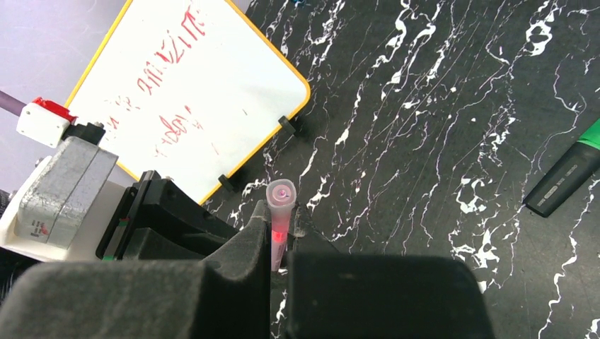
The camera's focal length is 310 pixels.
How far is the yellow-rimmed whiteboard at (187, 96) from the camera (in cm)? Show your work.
Real size ≈ 27.7 cm
Edge pixels: (115, 21), (247, 158)
Size in the image = √((247 − 115)² + (158 − 21)²) = 190 px
Distance = focal length × real size ÷ size in the image = 310 × 27.7 ÷ 190 = 45.2 cm
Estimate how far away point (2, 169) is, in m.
0.52
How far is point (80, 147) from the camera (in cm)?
14.4
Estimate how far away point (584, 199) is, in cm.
28.1
